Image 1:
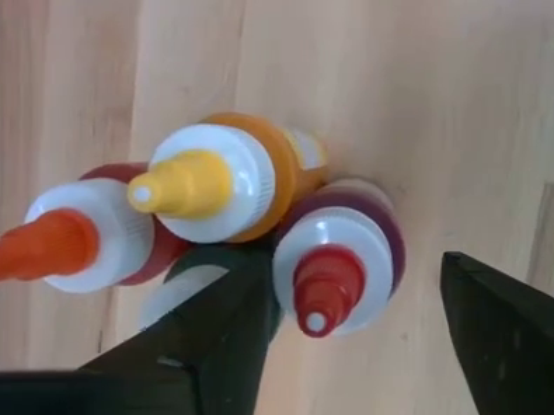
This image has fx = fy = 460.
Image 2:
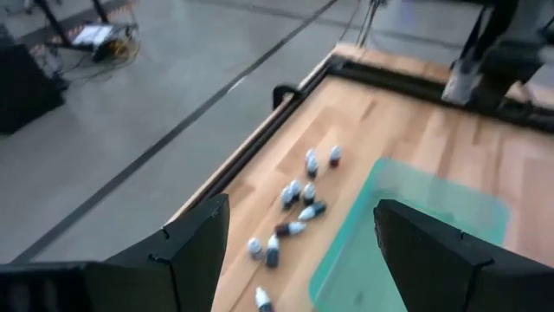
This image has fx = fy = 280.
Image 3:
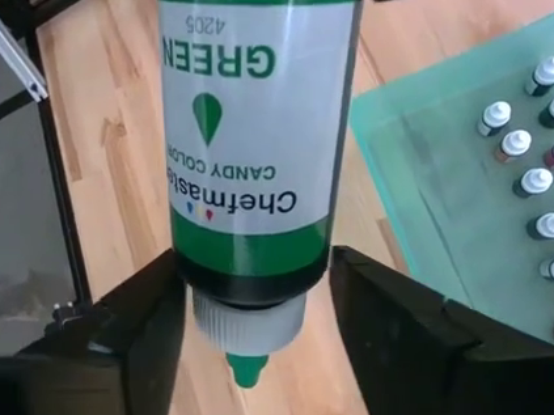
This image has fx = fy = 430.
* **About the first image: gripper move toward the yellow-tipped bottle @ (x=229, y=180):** left 3.1 cm, then up 2.5 cm, then back 0.2 cm
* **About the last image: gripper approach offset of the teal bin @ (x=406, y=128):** 29.3 cm
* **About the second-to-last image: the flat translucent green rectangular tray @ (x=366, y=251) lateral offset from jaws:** right 11.9 cm
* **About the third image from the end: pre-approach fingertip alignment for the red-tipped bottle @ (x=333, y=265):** left 0.8 cm, then up 1.1 cm
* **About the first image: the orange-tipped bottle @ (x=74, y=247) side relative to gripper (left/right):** left
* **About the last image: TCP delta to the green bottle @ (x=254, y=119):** left 0.6 cm, then up 4.4 cm, then back 3.1 cm
